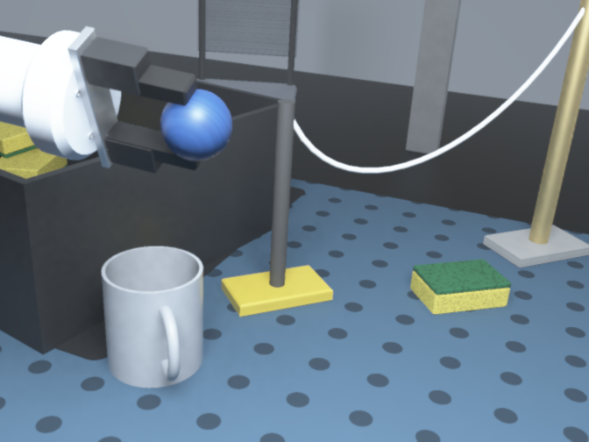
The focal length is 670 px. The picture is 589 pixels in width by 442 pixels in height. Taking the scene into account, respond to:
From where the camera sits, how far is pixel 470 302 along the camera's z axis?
0.732 m

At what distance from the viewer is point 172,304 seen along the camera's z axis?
1.837 feet

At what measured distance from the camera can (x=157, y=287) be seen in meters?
0.641

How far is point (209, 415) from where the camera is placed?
0.561 m

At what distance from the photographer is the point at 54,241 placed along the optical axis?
1.962ft

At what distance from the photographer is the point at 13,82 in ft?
1.306

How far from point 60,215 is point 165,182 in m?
0.132

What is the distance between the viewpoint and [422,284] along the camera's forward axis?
746 millimetres

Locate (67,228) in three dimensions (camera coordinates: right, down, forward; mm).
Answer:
(-205, 7, 607)

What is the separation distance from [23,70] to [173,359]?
25.3 cm

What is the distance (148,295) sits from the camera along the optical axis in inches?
21.62

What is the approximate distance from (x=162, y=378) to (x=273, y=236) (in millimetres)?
197

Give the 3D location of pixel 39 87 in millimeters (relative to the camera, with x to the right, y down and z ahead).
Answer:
(-145, -76, 381)

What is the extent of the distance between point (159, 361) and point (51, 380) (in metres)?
0.101

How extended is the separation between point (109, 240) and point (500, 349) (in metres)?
0.403

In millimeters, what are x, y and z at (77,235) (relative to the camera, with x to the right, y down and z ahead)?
(-200, 13, 618)

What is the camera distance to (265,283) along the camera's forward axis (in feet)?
2.424
